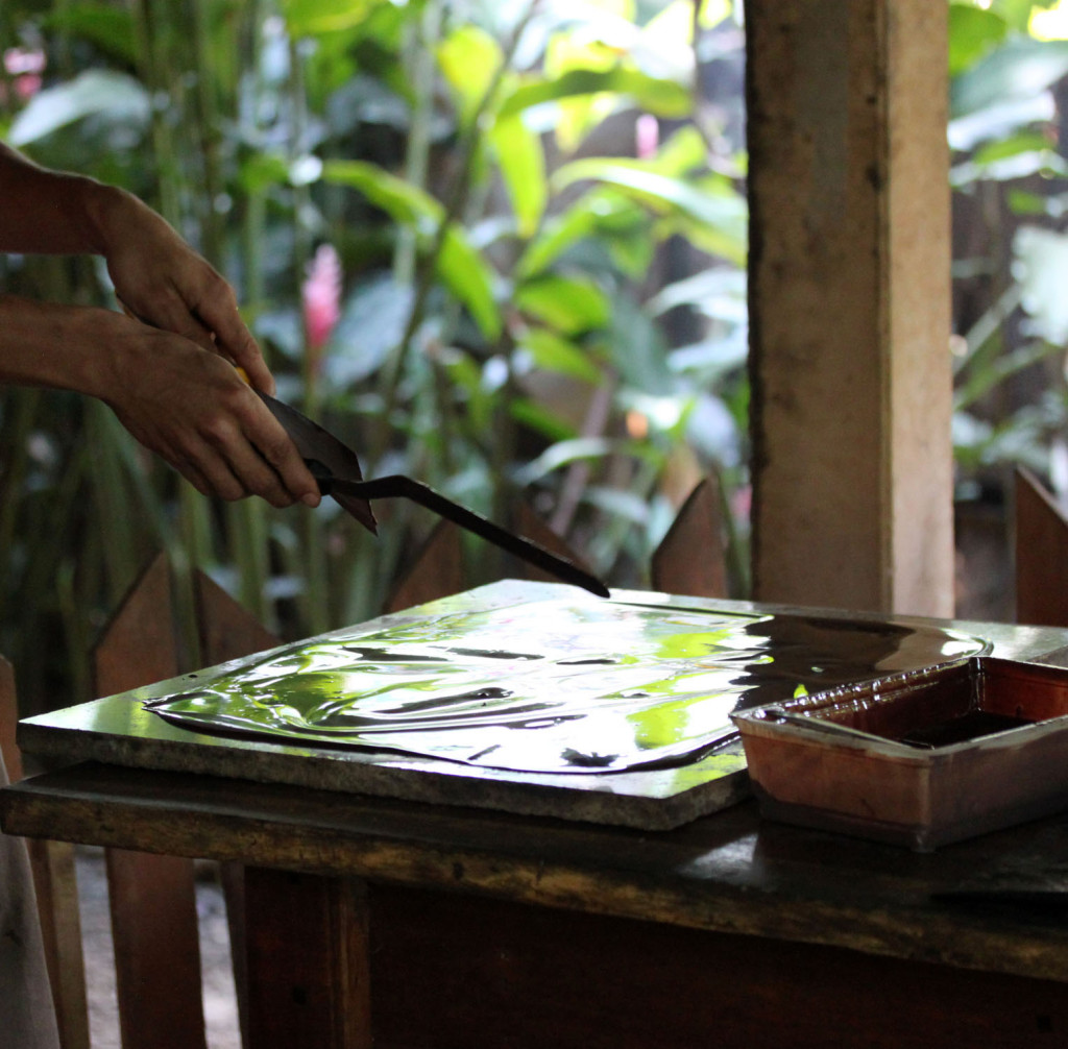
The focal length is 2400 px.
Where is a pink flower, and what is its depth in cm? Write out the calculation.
Position in the image: (321, 297)
Endpoints: (316, 356), (326, 244)
Apparent span = √((326 − 316)² + (356 − 244)²) = 112 px
Actual span ≈ 16.0 cm
Depth = focal length × actual span ÷ apparent span = 2400 × 16.0 ÷ 112 = 342.9 cm
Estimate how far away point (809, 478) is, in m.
2.375
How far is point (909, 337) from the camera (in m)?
2.335
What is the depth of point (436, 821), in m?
1.645
